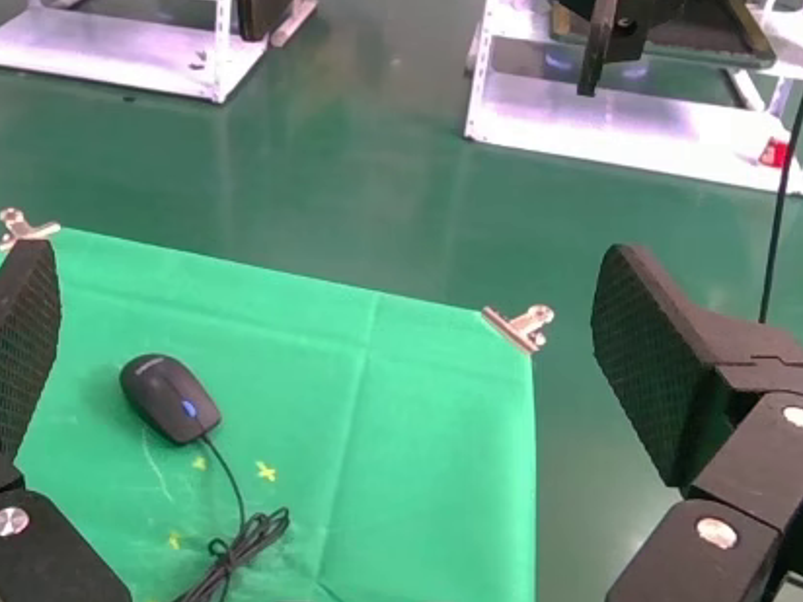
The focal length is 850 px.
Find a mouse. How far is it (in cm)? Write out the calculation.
Location: (166, 392)
Edge pixels: (137, 357), (199, 435)
Size in the image = √((199 − 137)² + (435 − 357)²) = 100 px
Actual size ≈ 9.3 cm
Distance from the camera = focal length × actual size / size in the image = 850 × 9.3 / 100 = 79.1 cm
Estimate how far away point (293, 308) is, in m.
0.931
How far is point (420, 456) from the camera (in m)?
0.764
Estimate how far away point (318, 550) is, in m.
0.674
